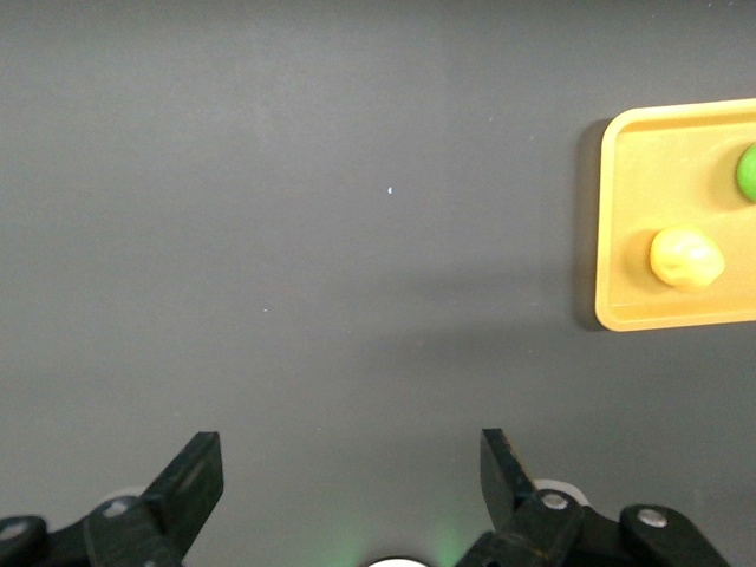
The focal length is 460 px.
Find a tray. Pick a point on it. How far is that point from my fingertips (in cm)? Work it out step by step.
Where the fingertips would meet: pixel (352, 461), depth: about 16.4 cm
Tray: pixel (670, 158), depth: about 54.2 cm
Ahead = object depth - fingertip depth = 54.2 - 16.4 = 37.8 cm
Right of the fingertips: about 35.5 cm
Down from the fingertips: about -21.7 cm
Total distance = sqrt(ahead^2 + right^2 + down^2) = sqrt(37.8^2 + 35.5^2 + (-21.7)^2) = 56.2 cm
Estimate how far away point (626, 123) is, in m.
0.512
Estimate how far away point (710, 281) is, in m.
0.532
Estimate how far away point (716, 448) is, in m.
0.644
